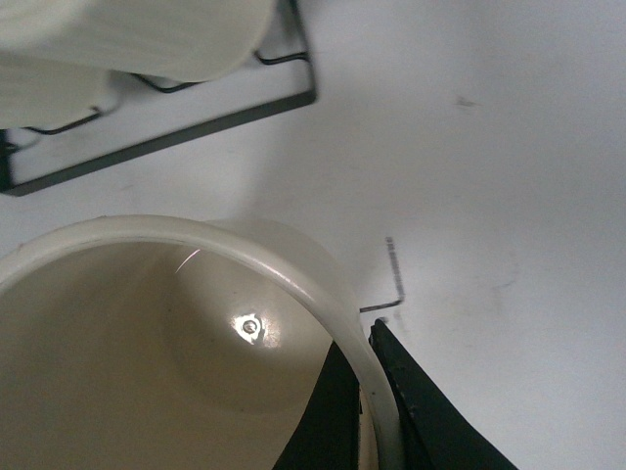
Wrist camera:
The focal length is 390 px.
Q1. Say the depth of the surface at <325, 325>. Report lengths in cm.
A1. From the viewpoint of this photo, the surface at <325, 325> is 7.1 centimetres away.

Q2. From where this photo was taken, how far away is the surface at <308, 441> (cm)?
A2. The surface at <308, 441> lies at roughly 6.2 centimetres from the camera.

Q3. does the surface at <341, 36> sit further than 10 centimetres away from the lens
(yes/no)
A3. yes

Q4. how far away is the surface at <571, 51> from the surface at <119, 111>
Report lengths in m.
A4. The segment joining the surface at <119, 111> and the surface at <571, 51> has a length of 0.261 metres.

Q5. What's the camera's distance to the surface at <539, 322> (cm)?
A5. The range from the camera to the surface at <539, 322> is 19.0 centimetres.

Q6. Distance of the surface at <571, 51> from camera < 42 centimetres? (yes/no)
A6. yes

